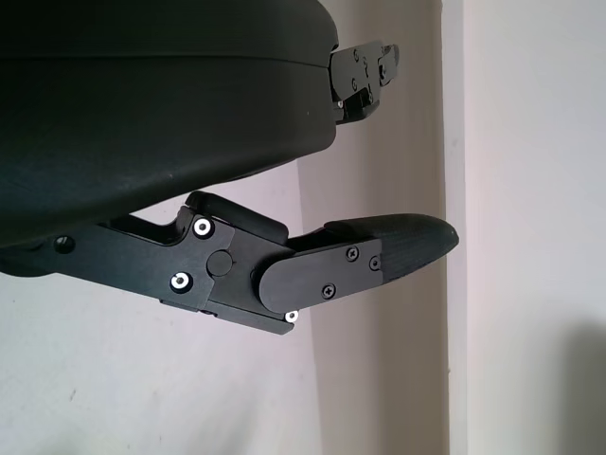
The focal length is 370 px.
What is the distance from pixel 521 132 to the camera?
34.7 centimetres

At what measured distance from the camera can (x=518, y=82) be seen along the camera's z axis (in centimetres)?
33.8

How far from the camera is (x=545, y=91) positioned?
339mm

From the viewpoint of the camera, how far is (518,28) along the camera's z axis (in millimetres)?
329
